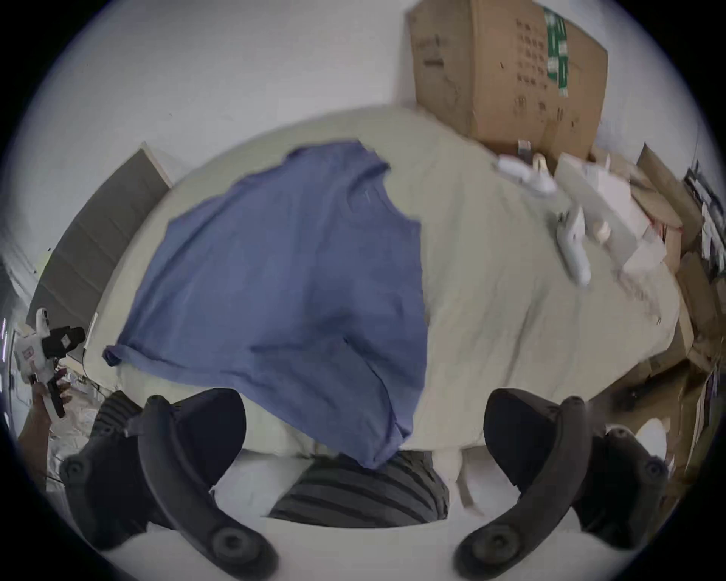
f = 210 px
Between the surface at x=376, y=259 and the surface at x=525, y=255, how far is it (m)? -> 0.208 metres
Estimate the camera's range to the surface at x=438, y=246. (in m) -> 0.265 metres
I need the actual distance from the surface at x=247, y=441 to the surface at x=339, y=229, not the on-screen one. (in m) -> 0.296 metres
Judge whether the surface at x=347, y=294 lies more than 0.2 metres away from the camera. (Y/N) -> Y
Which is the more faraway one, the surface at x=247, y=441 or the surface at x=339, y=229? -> The surface at x=339, y=229
